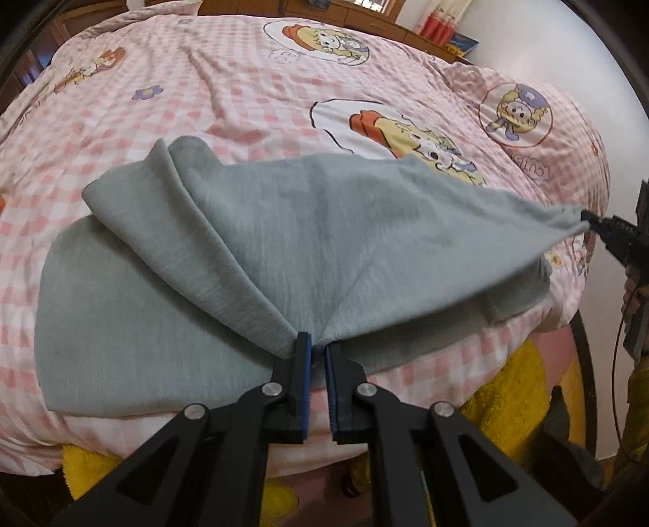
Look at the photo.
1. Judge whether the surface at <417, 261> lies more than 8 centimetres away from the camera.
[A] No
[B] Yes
[B] Yes
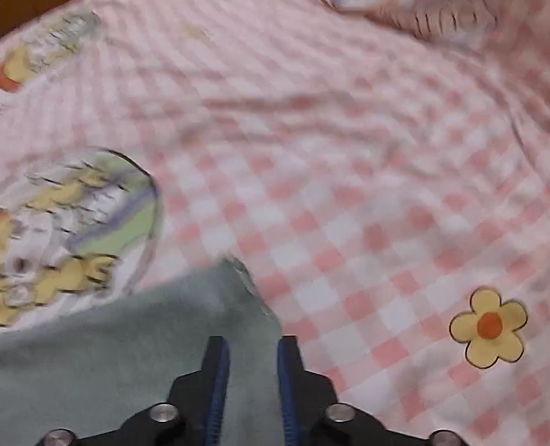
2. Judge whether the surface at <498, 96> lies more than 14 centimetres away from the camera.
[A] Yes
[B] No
[A] Yes
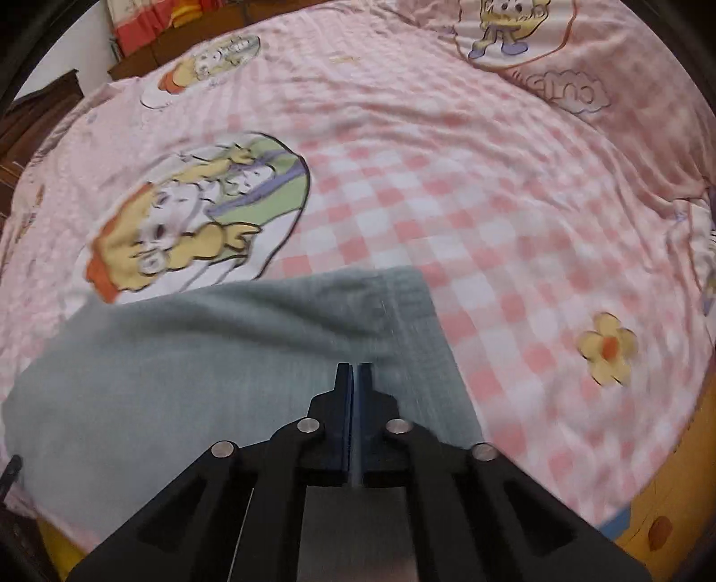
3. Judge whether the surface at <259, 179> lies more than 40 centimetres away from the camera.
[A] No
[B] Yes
[A] No
